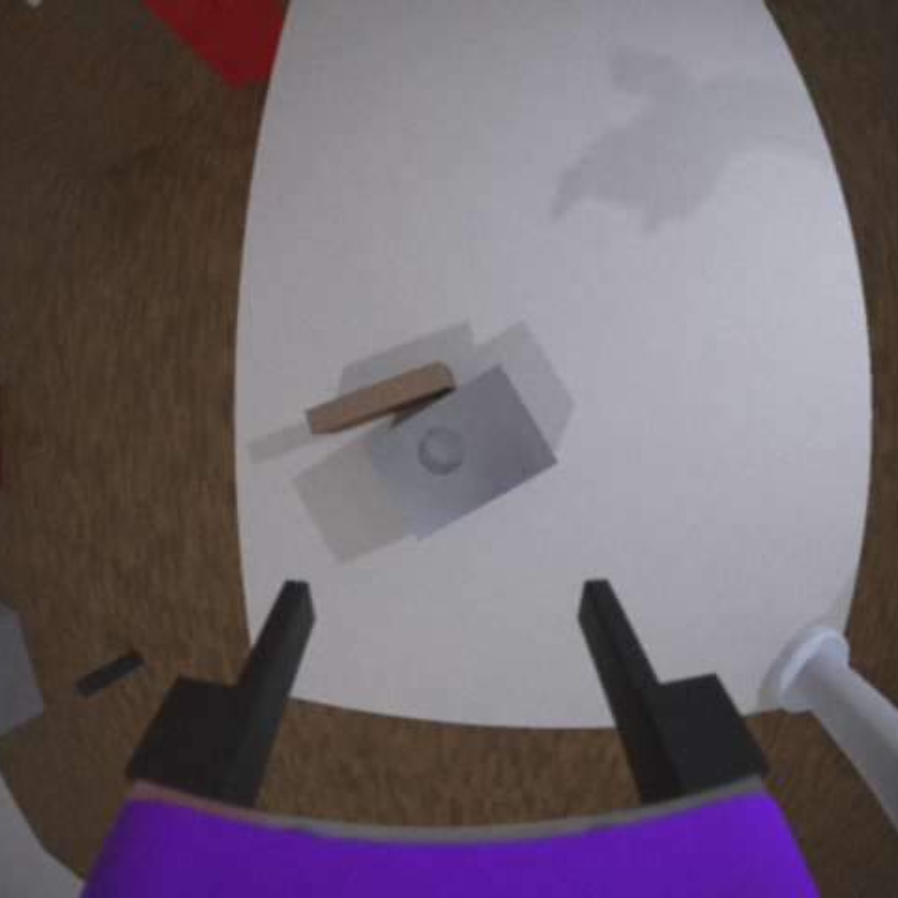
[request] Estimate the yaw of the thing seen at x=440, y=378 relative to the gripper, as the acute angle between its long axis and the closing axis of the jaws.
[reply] 18°.
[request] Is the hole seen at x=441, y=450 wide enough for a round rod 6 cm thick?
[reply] No.
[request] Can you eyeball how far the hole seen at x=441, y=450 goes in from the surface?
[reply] 1 cm.
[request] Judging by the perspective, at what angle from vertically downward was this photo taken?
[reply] 9°.
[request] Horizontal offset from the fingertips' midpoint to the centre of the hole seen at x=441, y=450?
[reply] 4 cm.
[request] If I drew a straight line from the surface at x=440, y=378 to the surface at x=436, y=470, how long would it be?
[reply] 6 cm.
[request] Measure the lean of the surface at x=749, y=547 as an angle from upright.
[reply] 90°.
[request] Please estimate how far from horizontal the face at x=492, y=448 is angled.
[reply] 0°.
